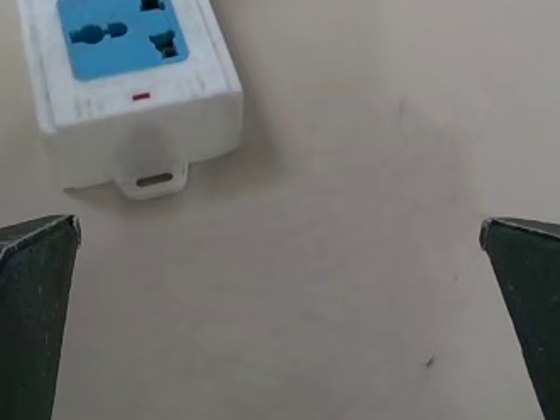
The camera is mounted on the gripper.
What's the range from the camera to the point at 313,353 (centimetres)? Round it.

18 cm

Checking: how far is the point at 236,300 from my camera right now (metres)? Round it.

0.18 m

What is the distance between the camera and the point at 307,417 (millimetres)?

168 mm

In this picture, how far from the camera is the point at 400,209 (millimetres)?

210 mm

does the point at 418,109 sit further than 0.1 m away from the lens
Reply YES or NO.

YES

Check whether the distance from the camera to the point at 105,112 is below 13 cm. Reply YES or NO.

NO

